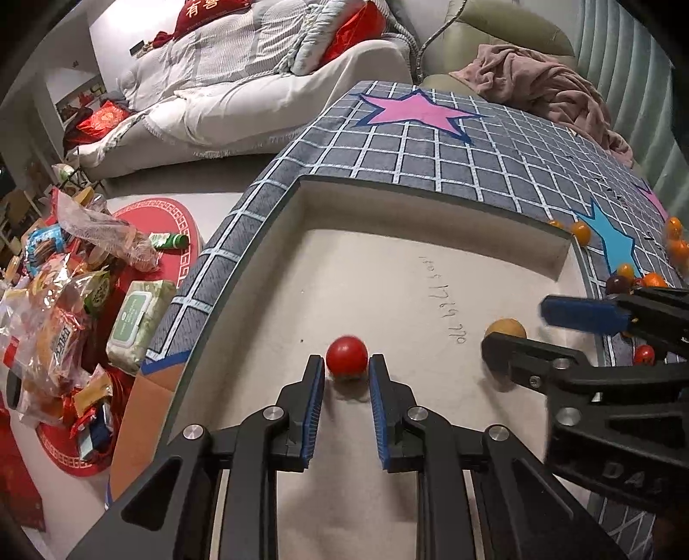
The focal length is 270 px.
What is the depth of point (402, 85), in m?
0.407
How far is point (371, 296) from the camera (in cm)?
15.6
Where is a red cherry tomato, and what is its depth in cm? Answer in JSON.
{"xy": [348, 354], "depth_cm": 11.8}
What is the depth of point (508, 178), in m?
0.227
